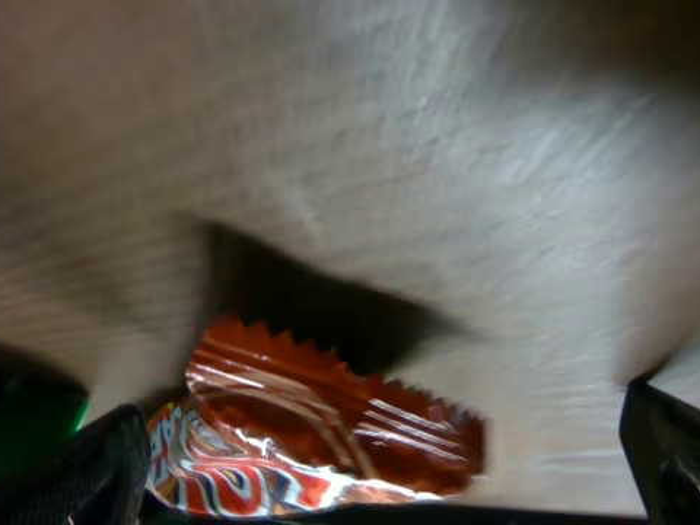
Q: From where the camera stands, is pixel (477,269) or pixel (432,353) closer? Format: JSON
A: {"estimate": "pixel (477,269)"}
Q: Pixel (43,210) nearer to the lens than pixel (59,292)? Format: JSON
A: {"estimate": true}
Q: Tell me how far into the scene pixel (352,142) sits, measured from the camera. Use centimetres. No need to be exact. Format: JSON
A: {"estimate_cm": 5}
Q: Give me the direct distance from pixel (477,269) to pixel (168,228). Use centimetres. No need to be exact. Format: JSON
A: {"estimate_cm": 4}
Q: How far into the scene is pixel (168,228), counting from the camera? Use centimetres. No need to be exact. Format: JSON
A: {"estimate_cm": 6}
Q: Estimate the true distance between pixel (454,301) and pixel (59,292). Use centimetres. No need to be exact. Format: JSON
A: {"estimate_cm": 7}
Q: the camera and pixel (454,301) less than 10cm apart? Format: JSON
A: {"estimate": true}
